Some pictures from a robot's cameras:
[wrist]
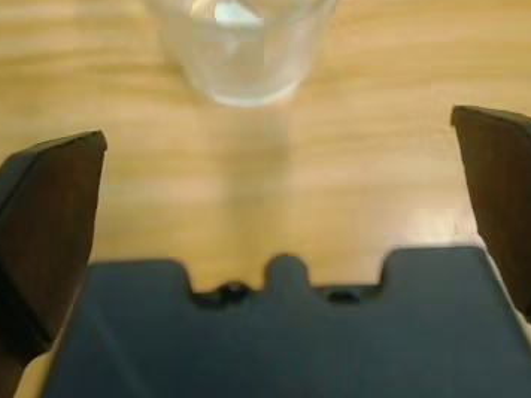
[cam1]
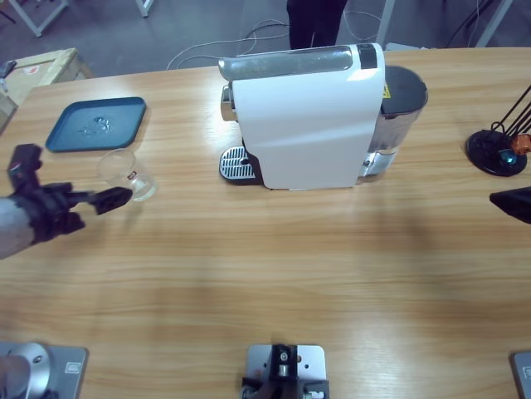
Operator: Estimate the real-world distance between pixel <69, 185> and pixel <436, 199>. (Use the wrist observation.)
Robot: 15.6 centimetres.
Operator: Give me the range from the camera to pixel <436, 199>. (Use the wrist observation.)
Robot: 19.9 centimetres.
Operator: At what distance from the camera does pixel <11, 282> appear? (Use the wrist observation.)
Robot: 7.9 centimetres.
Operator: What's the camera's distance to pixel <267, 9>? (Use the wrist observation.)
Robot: 20.2 centimetres.
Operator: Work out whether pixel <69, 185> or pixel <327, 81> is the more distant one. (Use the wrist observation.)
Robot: Pixel <327, 81>.
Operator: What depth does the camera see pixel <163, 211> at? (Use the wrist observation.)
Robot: 19.5 centimetres.
